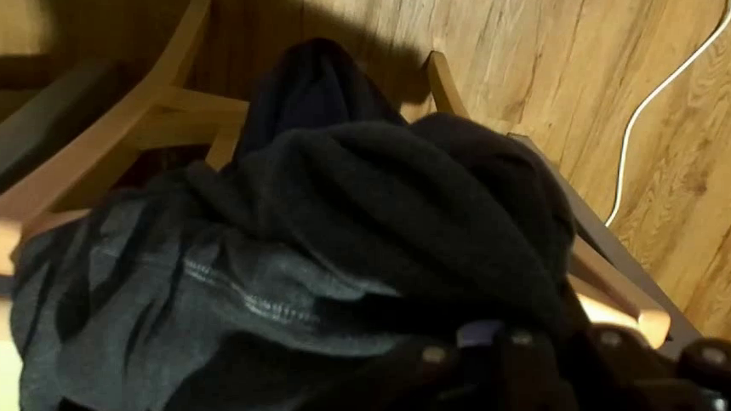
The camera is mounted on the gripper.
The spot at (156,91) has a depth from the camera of 778 mm.
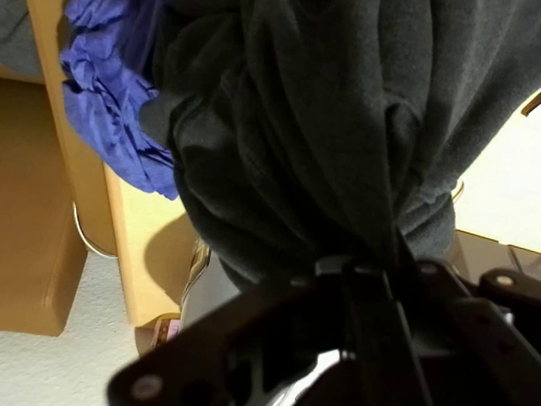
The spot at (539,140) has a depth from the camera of 562 mm.
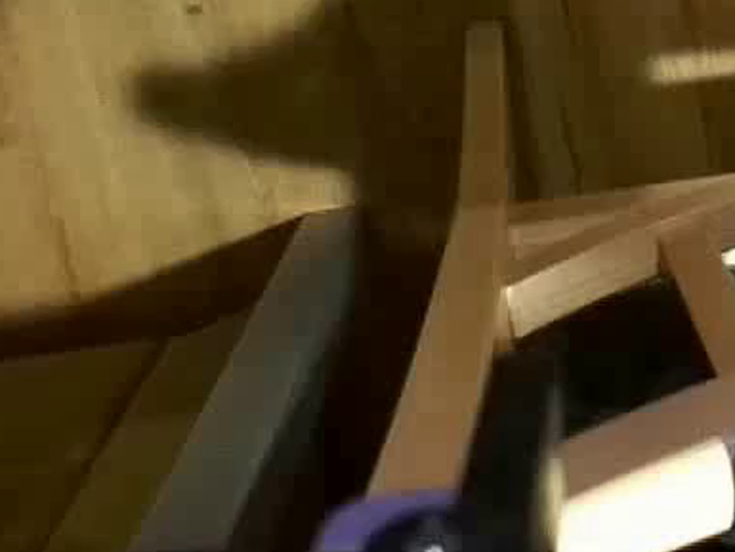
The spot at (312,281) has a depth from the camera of 1088 mm.
